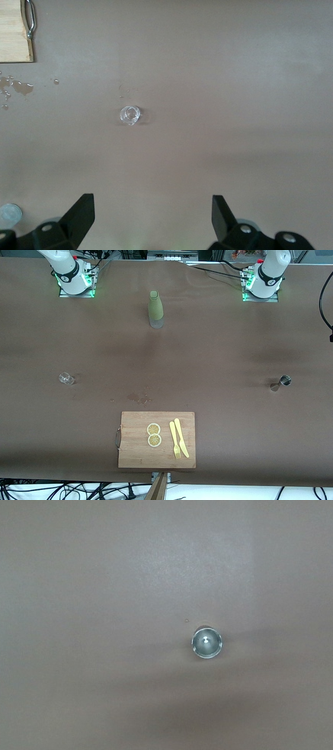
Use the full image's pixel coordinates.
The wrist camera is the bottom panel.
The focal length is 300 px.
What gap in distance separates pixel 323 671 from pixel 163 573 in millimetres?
370

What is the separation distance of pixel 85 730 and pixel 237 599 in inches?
16.02

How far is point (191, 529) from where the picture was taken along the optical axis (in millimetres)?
558

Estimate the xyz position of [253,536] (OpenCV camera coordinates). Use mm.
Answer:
(162, -165, 548)

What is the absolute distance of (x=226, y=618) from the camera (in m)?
0.565

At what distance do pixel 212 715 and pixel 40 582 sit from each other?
0.422 meters

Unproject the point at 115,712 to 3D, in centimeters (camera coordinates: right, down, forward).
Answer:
(-10.3, 17.8, 60.2)

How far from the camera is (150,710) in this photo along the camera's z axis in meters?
0.595

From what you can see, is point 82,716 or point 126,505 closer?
point 126,505

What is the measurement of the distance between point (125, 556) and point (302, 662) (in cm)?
40.0

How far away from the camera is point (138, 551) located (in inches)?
22.48

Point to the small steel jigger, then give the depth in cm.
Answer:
(207, 643), 46.7 cm

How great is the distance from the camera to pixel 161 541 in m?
0.565

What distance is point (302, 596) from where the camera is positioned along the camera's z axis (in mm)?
547

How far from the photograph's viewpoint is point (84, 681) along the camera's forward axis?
0.603m

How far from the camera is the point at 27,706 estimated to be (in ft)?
2.027

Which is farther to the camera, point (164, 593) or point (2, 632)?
point (2, 632)
